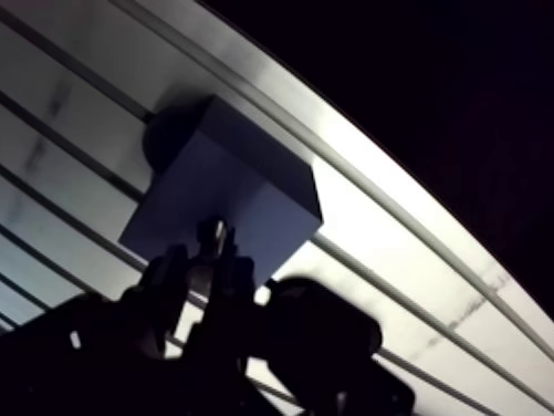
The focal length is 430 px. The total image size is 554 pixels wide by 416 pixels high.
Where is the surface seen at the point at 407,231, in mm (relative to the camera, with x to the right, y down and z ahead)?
(91, 16, 286)

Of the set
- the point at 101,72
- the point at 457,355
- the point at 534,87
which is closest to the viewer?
the point at 101,72

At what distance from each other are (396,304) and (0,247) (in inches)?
12.75

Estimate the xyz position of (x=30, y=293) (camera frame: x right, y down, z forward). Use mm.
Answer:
(-211, 72, 313)

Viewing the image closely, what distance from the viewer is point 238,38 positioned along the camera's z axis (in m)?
0.226

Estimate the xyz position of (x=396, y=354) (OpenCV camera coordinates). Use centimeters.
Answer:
(10.4, 12.8, 34.4)

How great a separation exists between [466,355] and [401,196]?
0.617ft

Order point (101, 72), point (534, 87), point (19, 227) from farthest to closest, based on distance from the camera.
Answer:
point (534, 87) → point (19, 227) → point (101, 72)

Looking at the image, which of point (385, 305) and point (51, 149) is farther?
point (385, 305)

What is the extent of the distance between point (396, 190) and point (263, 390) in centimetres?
21.9

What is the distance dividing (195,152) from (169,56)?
3.23 inches

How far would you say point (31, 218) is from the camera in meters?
0.280

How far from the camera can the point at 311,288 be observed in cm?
30.2

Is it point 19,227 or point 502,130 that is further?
point 502,130

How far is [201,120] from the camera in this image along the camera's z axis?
0.640 feet

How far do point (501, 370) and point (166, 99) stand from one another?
1.322 ft

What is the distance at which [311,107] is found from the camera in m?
0.246

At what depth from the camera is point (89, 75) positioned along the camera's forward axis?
23.8 cm

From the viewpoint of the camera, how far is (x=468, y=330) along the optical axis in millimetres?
332

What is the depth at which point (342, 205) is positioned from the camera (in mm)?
277

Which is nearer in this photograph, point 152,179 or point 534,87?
point 152,179

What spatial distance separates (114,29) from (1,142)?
4.65 inches

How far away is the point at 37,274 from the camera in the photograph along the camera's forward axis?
0.304 meters
